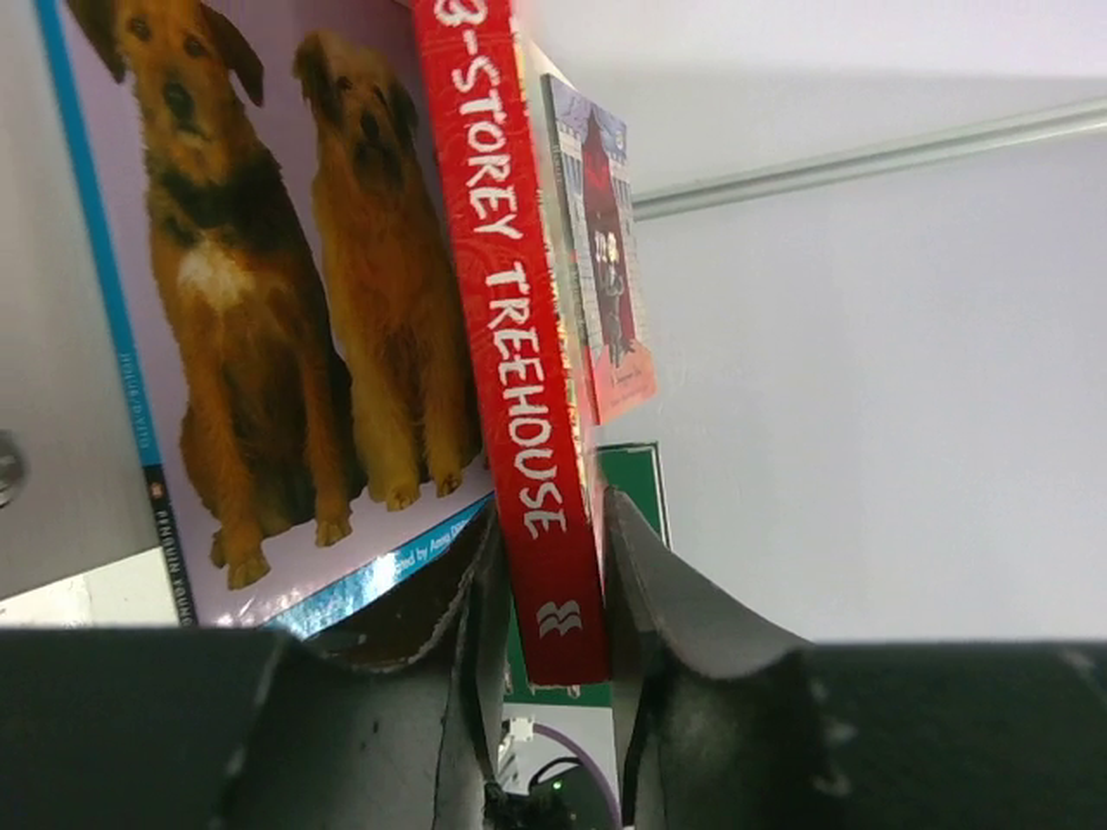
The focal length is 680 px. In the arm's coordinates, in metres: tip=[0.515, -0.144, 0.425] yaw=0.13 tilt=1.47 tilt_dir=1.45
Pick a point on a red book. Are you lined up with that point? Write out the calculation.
Red book: at (493, 156)
Where the gripper would land if lowered straight down: (339, 527)
Gap right in the image ≈ -0.062 m, after correcting for the viewing angle (in raw pixels, the point is right of the landing spot)
Gap up in the image ≈ 0.037 m
Image right, in the arm's axes = (cos(yaw), sin(yaw)) = (cos(0.13), sin(0.13)) = (0.992, 0.130)
Image up, in the arm's axes = (-sin(yaw), cos(yaw)) = (-0.130, 0.992)
Move = gap right × image right + gap up × image up = -0.062 × (0.992, 0.130) + 0.037 × (-0.130, 0.992) = (-0.066, 0.029) m
Target = tip + move = (0.515, -0.144) + (-0.066, 0.029) = (0.449, -0.115) m
Length of the move = √((-0.066)² + 0.029²) = 0.072 m
Lined up (within 0.02 m)? 0.072 ≥ 0.02, so no
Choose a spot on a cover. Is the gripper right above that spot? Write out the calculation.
Cover: at (585, 134)
Where the gripper would land if lowered straight down: (339, 527)
Gap right in the image ≈ 0.152 m
Gap up in the image ≈ 0.277 m
Image right, in the arm's axes = (cos(yaw), sin(yaw)) = (cos(0.13), sin(0.13)) = (0.992, 0.130)
Image up, in the arm's axes = (-sin(yaw), cos(yaw)) = (-0.130, 0.992)
Move = gap right × image right + gap up × image up = 0.152 × (0.992, 0.130) + 0.277 × (-0.130, 0.992) = (0.115, 0.295) m
Target = tip + move = (0.515, -0.144) + (0.115, 0.295) = (0.630, 0.151) m
Length of the move = √(0.115² + 0.295²) = 0.317 m
Lined up (within 0.02 m)? 0.317 ≥ 0.02, so no
